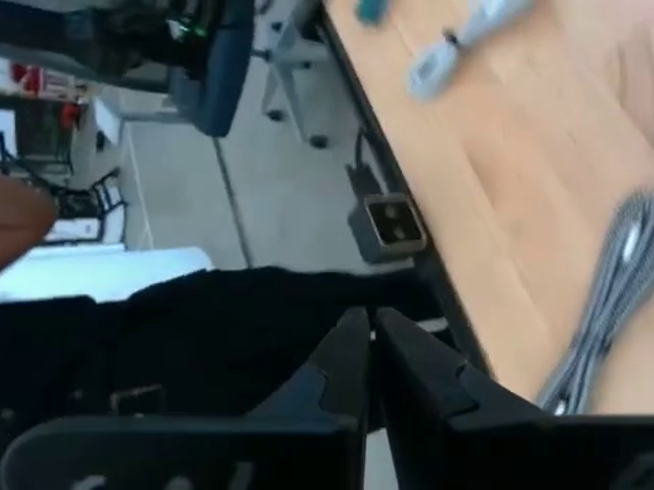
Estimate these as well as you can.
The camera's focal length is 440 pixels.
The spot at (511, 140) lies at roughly 284 millimeters from the camera.
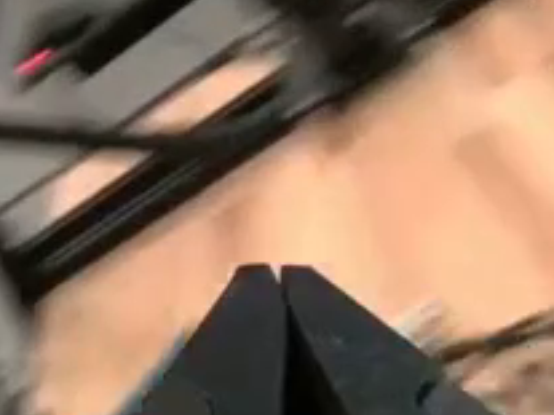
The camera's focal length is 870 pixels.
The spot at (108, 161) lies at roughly 878 millimeters from the camera.
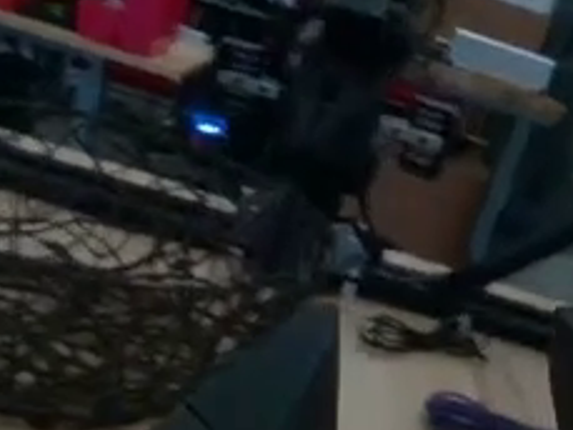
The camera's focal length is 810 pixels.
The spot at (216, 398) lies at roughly 78 millimeters from the camera.
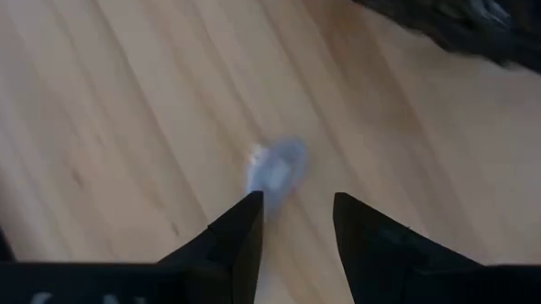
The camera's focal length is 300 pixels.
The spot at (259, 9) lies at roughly 184 millimeters from the camera.
